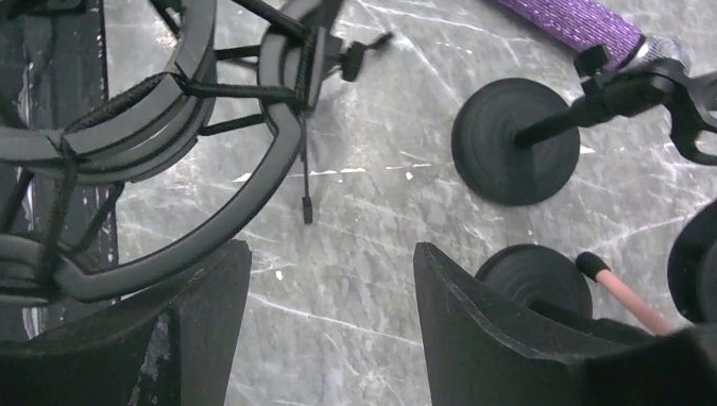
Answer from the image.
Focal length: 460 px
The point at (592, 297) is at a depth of 16.6 in.
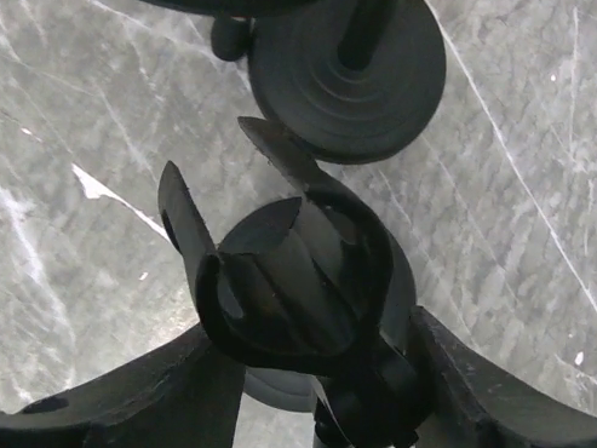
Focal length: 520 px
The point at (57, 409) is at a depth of 3.0 in.
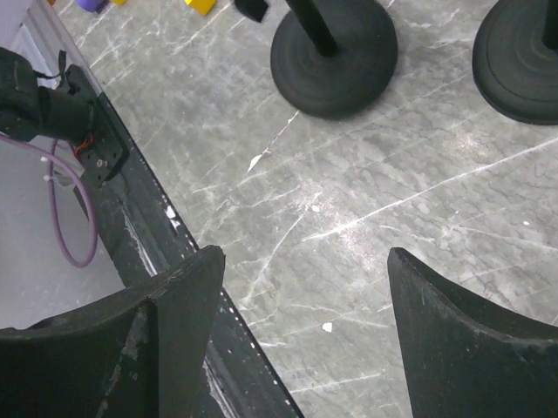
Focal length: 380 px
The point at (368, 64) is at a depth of 12.4 in.
